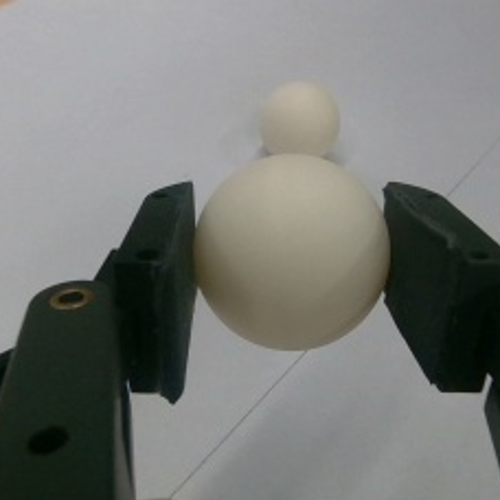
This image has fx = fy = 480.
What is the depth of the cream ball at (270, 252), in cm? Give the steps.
True size ≈ 4.3 cm
Endpoints: (196, 252), (389, 252)
Apparent size = 389 − 196 = 193 px
Depth = focal length × true size ÷ apparent size = 480 × 4.3 ÷ 193 = 10.7 cm
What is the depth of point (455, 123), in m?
0.27
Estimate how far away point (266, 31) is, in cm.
31.2
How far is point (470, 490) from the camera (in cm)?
16.9
